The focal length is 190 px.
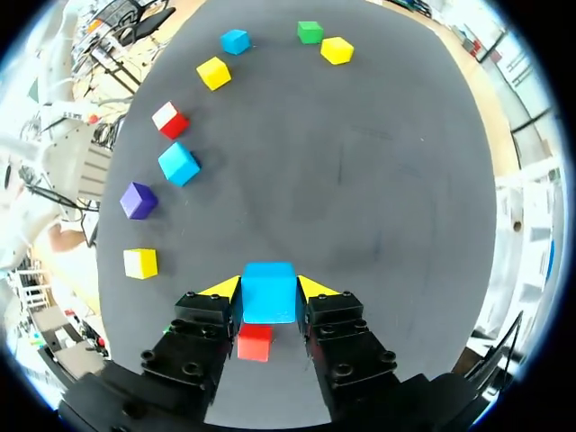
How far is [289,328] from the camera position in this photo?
0.568 ft

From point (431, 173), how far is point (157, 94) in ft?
1.310

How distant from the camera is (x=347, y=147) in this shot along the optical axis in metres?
0.186

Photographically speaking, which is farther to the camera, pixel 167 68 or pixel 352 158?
pixel 167 68

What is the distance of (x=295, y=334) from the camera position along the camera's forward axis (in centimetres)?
17.2

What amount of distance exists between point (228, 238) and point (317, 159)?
0.120m

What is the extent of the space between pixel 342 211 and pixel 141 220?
0.765 feet

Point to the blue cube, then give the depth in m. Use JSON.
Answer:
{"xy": [268, 292], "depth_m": 0.104}

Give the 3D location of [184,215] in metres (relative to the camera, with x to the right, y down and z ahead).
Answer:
(-0.100, 0.006, 0.191)

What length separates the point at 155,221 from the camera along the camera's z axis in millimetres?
193

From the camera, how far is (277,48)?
20.4 cm

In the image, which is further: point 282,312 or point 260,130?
point 260,130

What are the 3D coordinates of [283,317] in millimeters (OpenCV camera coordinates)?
(4, 66, 103)

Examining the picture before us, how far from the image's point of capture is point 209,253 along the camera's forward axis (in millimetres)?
186

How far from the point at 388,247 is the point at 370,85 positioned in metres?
0.207

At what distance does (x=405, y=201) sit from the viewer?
17.6cm

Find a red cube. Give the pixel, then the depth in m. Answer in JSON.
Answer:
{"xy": [254, 342], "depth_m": 0.145}

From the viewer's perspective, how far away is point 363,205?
7.06 inches
